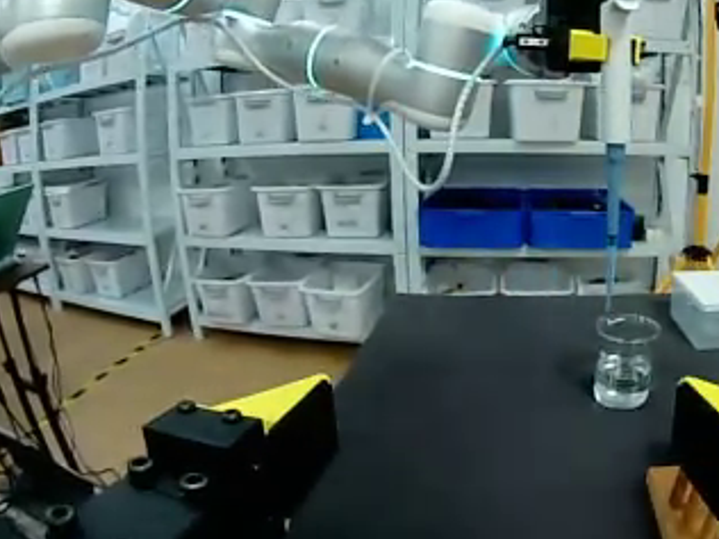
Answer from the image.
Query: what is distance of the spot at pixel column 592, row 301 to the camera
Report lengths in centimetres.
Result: Measured from the camera, the spot at pixel column 592, row 301 is 67.5 cm away.
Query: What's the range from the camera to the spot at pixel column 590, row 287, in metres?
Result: The distance between the lens and the spot at pixel column 590, row 287 is 1.940 m.
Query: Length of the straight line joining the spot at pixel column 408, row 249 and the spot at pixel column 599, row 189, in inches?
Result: The distance of the spot at pixel column 408, row 249 from the spot at pixel column 599, row 189 is about 39.8 in.
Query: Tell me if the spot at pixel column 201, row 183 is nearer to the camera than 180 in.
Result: yes
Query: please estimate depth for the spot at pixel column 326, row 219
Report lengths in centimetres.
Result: The spot at pixel column 326, row 219 appears at a camera distance of 213.6 cm.
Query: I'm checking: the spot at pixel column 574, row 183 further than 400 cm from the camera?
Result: no
